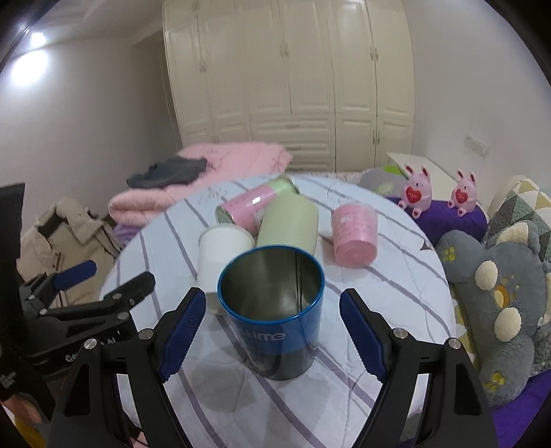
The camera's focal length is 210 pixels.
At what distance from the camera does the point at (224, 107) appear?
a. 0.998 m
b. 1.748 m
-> b. 1.748 m
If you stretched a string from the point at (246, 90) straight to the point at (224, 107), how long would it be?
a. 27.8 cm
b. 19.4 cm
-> a. 27.8 cm
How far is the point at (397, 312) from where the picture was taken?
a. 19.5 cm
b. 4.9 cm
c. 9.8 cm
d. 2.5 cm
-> a. 19.5 cm
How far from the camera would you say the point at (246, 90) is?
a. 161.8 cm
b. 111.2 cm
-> a. 161.8 cm
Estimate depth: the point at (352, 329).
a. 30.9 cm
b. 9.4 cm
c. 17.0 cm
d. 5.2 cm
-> b. 9.4 cm
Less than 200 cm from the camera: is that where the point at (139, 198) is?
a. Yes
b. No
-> a. Yes
